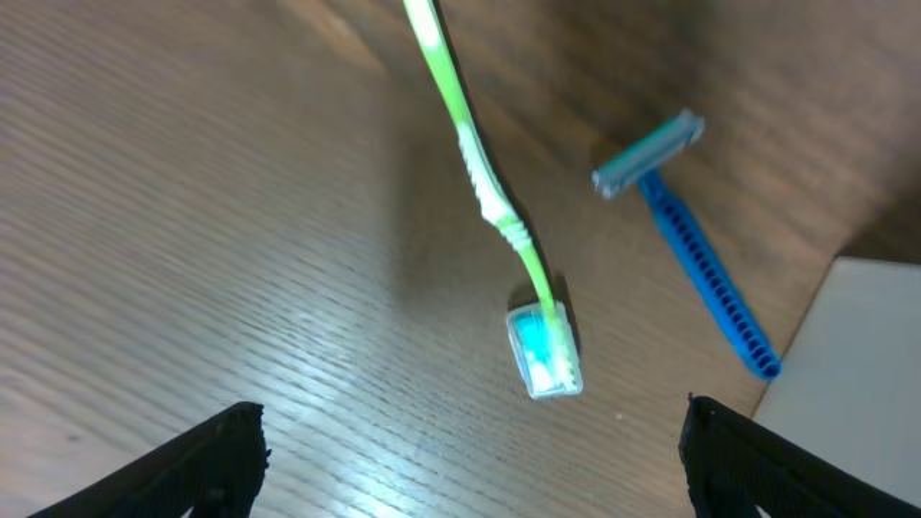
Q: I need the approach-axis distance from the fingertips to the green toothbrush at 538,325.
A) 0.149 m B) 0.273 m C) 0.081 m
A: C
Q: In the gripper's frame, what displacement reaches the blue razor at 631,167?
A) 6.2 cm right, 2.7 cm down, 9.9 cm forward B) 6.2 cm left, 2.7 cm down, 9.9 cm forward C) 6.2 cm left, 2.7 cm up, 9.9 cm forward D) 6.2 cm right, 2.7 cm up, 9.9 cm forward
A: D
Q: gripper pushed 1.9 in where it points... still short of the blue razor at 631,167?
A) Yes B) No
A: A
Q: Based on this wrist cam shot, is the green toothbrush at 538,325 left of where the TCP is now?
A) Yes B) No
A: B
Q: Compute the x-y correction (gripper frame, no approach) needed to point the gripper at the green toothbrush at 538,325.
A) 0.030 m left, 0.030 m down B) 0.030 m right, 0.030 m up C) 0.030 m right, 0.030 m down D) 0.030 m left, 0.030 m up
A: C
